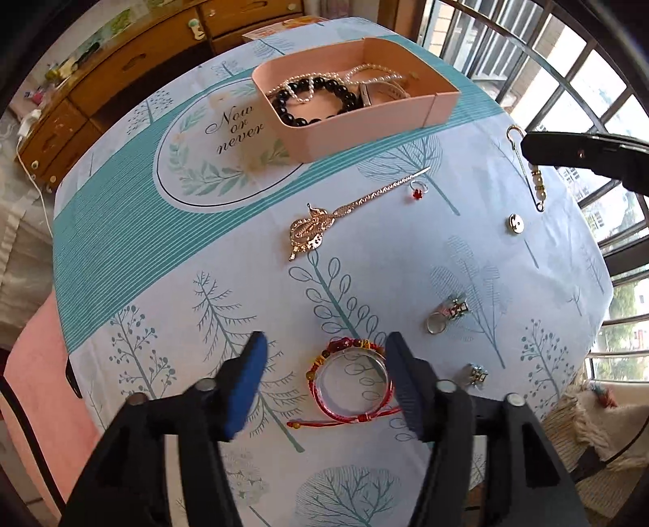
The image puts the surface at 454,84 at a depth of 23.2 cm.
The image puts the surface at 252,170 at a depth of 20.7 cm.
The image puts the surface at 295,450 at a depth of 15.9 cm.
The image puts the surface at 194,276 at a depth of 18.9 cm.
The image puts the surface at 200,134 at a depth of 22.2 cm.
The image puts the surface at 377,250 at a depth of 18.8 cm.
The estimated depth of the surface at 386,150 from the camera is 20.7 cm.
